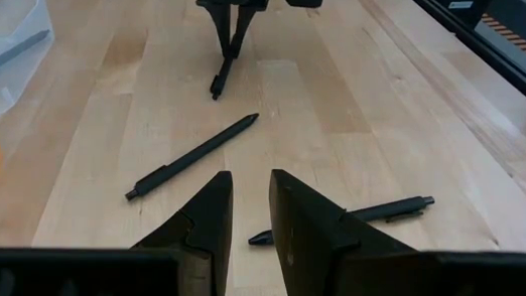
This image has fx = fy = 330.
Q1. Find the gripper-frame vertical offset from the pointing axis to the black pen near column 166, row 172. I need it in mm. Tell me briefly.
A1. Move the gripper 64 millimetres down.

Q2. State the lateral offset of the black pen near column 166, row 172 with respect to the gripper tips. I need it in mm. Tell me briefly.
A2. For the black pen near column 166, row 172: 52 millimetres left.

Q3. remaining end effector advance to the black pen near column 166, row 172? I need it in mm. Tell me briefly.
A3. 134 millimetres ahead.

